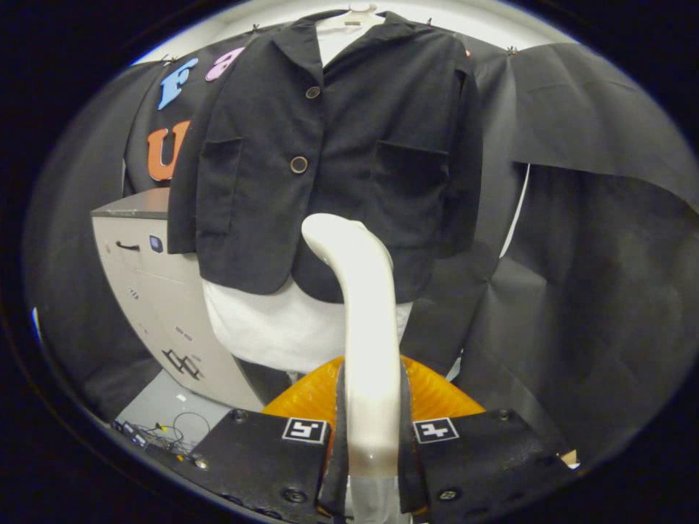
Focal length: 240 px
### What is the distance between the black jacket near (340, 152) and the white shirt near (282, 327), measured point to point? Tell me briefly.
Around 289 mm.

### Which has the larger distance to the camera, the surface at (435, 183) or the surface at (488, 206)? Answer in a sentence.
The surface at (488, 206) sits farther back.

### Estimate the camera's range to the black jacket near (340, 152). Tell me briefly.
255 mm.

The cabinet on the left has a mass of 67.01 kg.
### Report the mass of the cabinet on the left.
The cabinet on the left has a mass of 67.01 kg.

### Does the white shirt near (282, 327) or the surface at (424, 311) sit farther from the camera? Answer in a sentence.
The surface at (424, 311) is further.

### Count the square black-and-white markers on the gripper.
There are two square black-and-white markers on the gripper.

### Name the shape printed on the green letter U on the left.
The letter U is orange, not green, and no printed shape is visible on it.

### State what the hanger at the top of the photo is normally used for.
Hanging up clothes.

